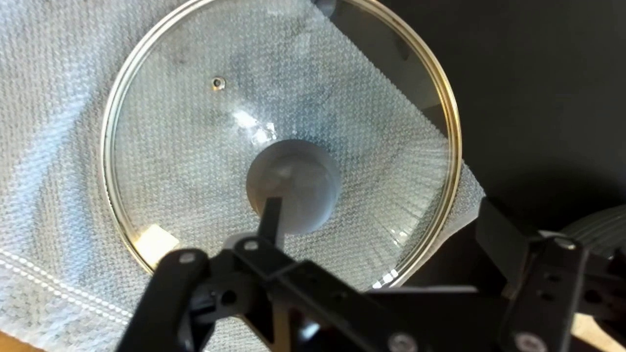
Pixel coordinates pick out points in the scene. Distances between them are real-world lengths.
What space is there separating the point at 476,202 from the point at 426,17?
0.15m

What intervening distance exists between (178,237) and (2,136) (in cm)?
13.6

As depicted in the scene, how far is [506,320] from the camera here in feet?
0.25

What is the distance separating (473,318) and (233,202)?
0.718 feet

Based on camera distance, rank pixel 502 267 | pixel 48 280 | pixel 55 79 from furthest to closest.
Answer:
1. pixel 48 280
2. pixel 55 79
3. pixel 502 267

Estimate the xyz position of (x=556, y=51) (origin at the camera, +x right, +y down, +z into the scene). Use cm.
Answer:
(18.5, -9.7, 27.6)

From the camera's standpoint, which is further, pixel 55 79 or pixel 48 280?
pixel 48 280

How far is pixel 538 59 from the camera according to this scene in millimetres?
276

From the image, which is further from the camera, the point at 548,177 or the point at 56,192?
the point at 548,177

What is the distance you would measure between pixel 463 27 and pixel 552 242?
0.650ft

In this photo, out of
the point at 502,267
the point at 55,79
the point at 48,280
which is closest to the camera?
the point at 502,267

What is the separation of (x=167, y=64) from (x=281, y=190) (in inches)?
4.73

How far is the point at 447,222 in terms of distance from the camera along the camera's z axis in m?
0.30

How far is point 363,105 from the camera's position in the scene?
10.68 inches

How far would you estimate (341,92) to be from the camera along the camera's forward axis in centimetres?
26.7

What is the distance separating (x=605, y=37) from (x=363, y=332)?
32.7 centimetres

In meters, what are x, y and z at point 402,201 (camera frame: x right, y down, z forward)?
(0.072, 0.020, 0.296)

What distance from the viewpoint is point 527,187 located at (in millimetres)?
304

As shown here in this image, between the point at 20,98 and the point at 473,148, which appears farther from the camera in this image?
the point at 473,148

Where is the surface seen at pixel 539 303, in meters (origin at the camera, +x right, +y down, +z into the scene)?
(0.052, 0.029, 0.083)

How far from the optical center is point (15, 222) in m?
0.26

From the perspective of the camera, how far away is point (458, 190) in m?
0.29

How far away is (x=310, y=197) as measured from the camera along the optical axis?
0.23 m
